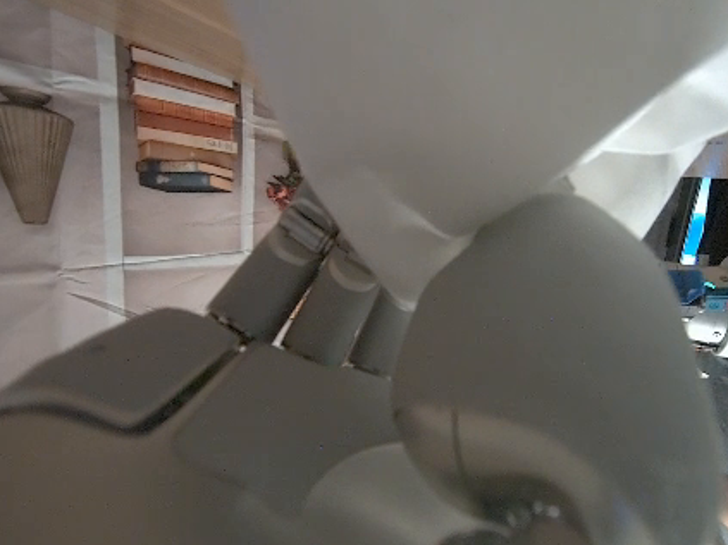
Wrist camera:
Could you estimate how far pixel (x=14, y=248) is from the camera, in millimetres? approximately 488 mm
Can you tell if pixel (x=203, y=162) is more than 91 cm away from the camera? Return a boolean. false
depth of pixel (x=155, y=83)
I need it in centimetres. approximately 53.5 cm
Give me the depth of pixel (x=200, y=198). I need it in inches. approximately 23.2 in
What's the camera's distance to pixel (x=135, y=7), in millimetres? approximately 415 mm
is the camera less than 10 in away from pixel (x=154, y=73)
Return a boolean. false
